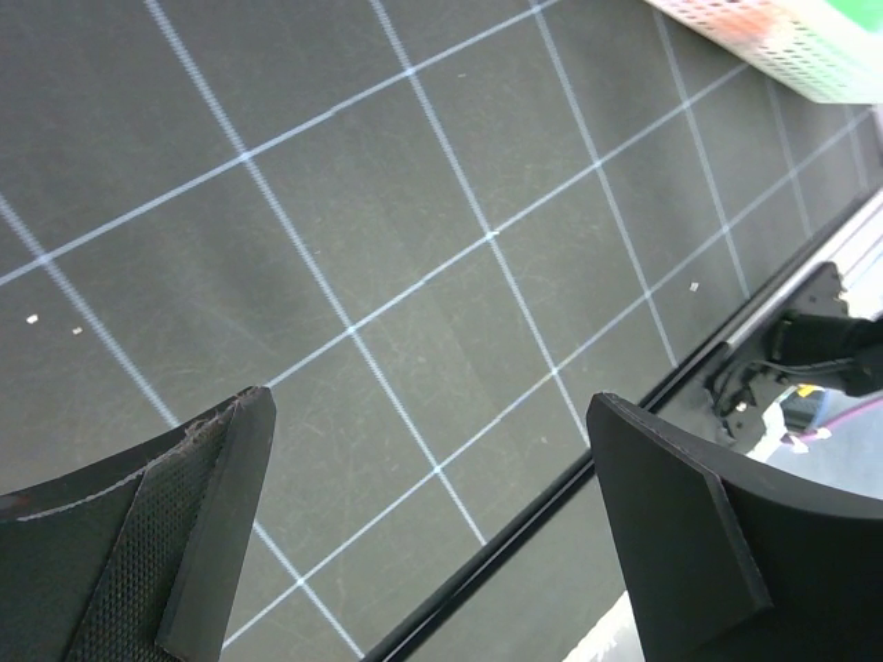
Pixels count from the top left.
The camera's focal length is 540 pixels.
* **sideways offset of the white basket at pixel (807, 44) from fingertips:** right 25.6 cm
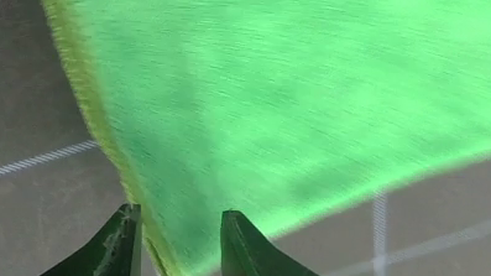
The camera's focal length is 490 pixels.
* **sideways offset of the green towel at pixel (293, 40) from fingertips:** right 3.5 cm
